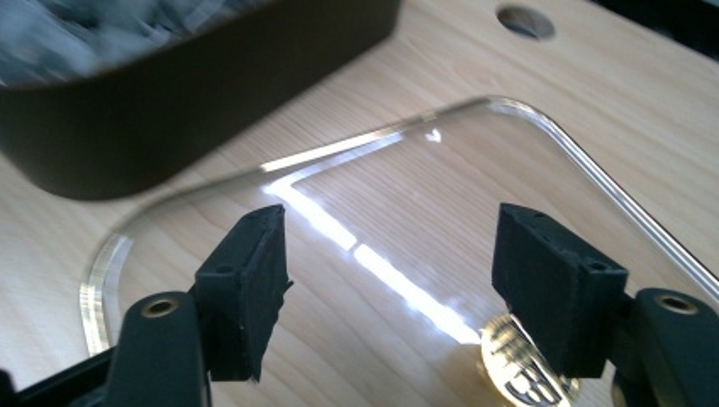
(1) Between the small knob @ (516, 363) and the surface at (380, 331), which is at greater depth? Return JSON.
Solution: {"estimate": "surface at (380, 331)"}
(2) From this vantage point, how far off is the surface at (148, 278)? I need it in mm. Return JSON.
Solution: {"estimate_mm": 145}
(3) Give me the depth of the surface at (555, 172). I need it in mm. Return JSON.
Solution: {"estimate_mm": 210}
